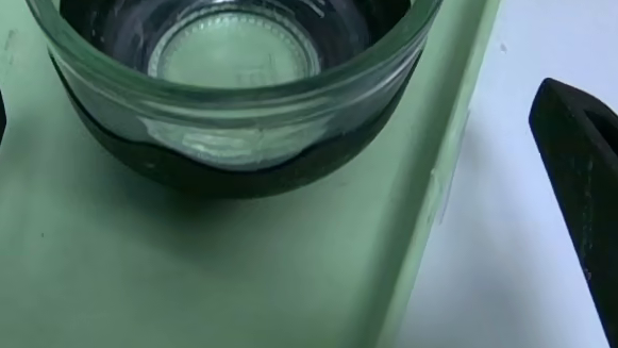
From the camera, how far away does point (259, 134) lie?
12.0cm

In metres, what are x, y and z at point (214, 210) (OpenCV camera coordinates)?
(-0.022, 0.008, 0.159)

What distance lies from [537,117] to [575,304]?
0.164 ft

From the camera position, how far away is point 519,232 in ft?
0.557

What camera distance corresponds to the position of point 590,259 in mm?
116

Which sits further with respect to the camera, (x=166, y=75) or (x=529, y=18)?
(x=529, y=18)

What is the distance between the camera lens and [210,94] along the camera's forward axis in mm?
112

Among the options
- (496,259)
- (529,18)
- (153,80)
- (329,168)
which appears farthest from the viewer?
(529,18)

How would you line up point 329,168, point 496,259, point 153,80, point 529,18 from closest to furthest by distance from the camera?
1. point 153,80
2. point 329,168
3. point 496,259
4. point 529,18

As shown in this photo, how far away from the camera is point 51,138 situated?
162mm

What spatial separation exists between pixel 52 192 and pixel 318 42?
0.072 m

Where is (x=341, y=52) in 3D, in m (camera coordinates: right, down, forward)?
(0.007, -0.028, 0.162)

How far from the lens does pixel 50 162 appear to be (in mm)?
159

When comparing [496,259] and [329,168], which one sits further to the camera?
[496,259]

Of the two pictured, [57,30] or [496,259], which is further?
[496,259]

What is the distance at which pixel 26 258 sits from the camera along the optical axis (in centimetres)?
14.8

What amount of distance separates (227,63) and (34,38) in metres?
0.054

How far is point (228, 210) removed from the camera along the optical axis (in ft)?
0.524

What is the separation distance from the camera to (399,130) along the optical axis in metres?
0.175

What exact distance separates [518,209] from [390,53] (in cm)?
6.9

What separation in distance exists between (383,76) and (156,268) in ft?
0.217

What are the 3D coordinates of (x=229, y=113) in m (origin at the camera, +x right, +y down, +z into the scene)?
(-0.013, -0.010, 0.113)
